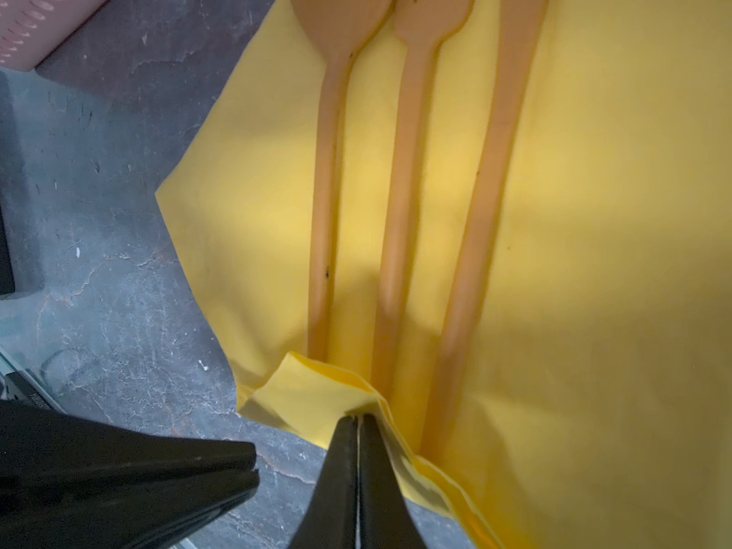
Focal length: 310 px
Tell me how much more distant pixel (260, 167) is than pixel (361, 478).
5.4 cm, approximately.
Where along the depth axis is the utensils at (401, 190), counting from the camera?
The camera is 9.4 cm from the utensils at (401, 190).
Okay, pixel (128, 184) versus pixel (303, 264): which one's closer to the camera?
Pretty sure it's pixel (303, 264).
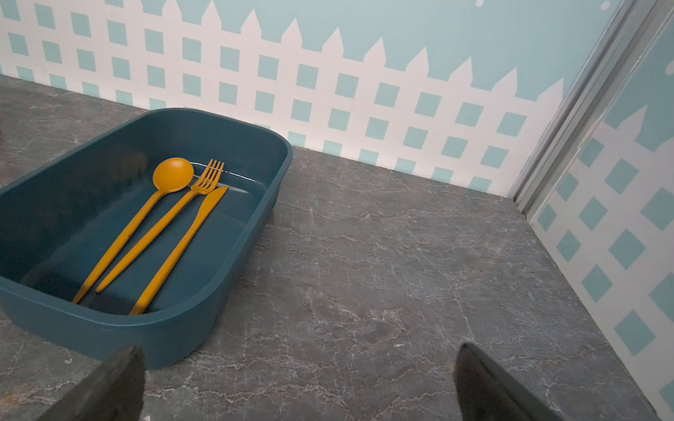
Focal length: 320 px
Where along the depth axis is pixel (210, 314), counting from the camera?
The camera is 19.4 cm from pixel (210, 314).
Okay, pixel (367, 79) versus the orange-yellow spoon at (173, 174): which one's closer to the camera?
Pretty sure it's the orange-yellow spoon at (173, 174).
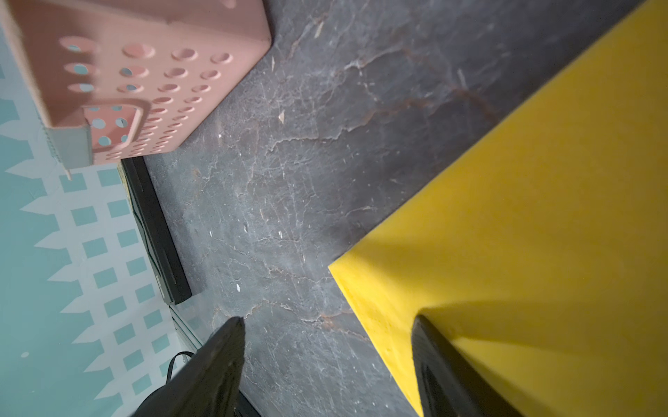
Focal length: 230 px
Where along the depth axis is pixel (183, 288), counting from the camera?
The camera is 35.6 cm from pixel (183, 288).
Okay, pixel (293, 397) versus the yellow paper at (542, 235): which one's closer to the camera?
Pretty sure it's the yellow paper at (542, 235).
